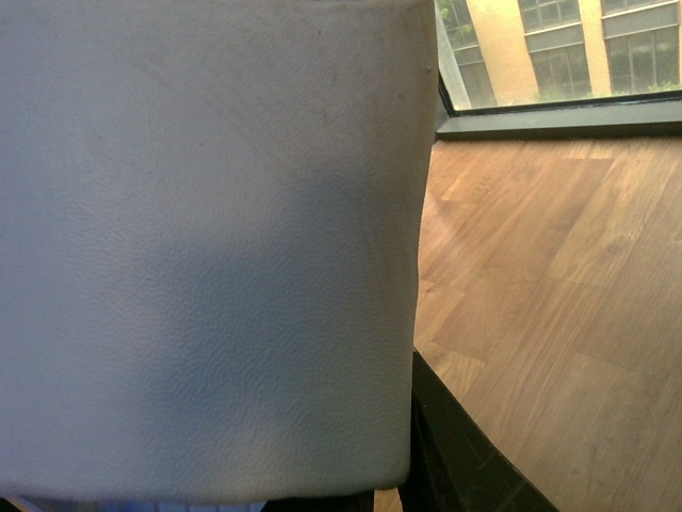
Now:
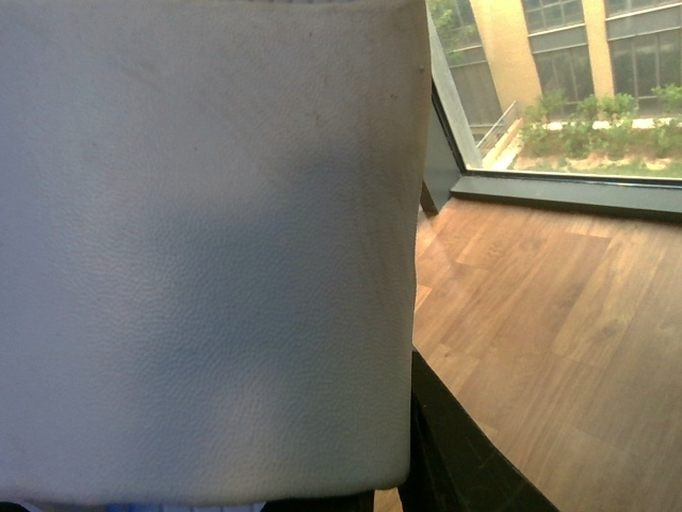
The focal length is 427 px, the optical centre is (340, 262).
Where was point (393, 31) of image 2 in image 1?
moved
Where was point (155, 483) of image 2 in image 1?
moved
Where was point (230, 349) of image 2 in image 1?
moved
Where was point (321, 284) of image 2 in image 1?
moved
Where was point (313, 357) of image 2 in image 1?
moved
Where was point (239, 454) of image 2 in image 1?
moved
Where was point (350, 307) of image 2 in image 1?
moved
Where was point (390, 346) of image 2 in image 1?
on the gripper
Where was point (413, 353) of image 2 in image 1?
on the gripper
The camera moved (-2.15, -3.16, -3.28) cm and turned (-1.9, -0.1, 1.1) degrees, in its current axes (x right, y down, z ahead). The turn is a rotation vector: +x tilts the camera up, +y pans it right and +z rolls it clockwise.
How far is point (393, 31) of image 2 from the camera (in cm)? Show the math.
Same point in image 1: it moved, so can't triangulate
Depth by eye ~ 6.5 cm
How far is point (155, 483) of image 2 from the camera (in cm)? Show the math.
Same point in image 1: it moved, so can't triangulate
Depth by eye ~ 6.2 cm
